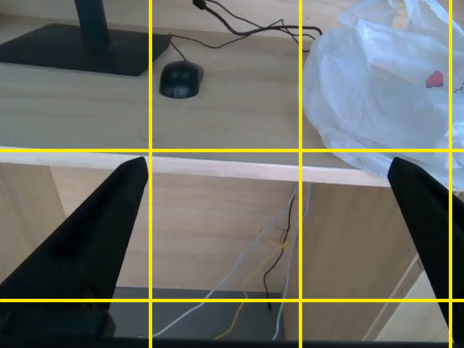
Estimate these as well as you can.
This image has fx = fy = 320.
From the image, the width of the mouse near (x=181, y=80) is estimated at 0.050 metres.
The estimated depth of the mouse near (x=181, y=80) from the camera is 0.390 metres.
